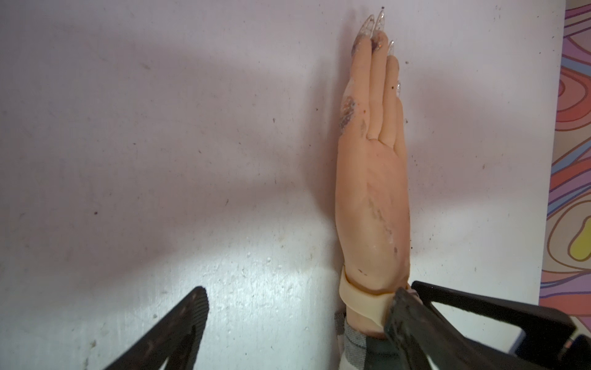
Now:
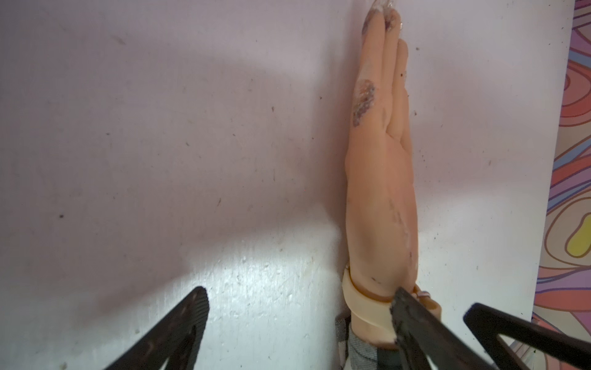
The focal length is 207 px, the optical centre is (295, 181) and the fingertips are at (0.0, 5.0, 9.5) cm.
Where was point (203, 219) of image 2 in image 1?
[213, 217]
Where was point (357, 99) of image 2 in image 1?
[341, 113]
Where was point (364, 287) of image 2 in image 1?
[355, 280]
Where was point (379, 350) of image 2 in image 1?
[367, 338]
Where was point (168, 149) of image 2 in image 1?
[183, 156]
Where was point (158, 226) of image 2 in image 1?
[174, 222]
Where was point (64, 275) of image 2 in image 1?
[96, 263]
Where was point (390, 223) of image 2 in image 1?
[371, 220]
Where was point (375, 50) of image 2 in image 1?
[362, 69]
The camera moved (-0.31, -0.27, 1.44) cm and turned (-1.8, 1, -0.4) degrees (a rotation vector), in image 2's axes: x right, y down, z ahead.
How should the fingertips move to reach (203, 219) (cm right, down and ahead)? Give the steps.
Same point in image 1: (213, 217)
Lens distortion: small
With the camera's turn undone = (213, 217) rotated by (1.8, -1, 0.4) degrees = (209, 210)
Disparity in y = 210 − 219 = -9 px, too small to triangulate
Depth by eye ≈ 10.9 cm
Right of the camera ≈ -4.8 cm
Down from the camera ≈ 1.8 cm
Offset = (right, down, depth) − fingertips = (-4.8, 1.8, 10.9) − (0.0, 5.0, 9.5) = (-4.8, -3.2, 1.4) cm
Between the fingers? no
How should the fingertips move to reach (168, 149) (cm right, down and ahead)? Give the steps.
Same point in image 1: (183, 156)
Lens distortion: small
With the camera's turn undone = (183, 156) rotated by (1.8, -1, 0.4) degrees = (178, 148)
Disparity in x = 178 − 168 = 10 px
Pixels from centre = 178 − 295 = -117 px
Depth = (focal length × move right − pixels from centre × move ahead) / disparity = (207 × (-0.31) − (-117) × 1.44) / 10 = (-64.17 − (-168.48)) / 10 = 104.31 / 10 = 10.4 cm
Right of the camera = (x − centre x) × depth / focal length = (168 − 295) × 10.4 / 207 = -6.4 cm
Down from the camera = (y − centre y) × depth / focal length = (149 − 181) × 10.4 / 207 = -1.6 cm
Offset = (right, down, depth) − fingertips = (-6.4, -1.6, 10.4) − (0.0, 5.0, 9.5) = (-6.4, -6.6, 0.9) cm
Between the fingers? no
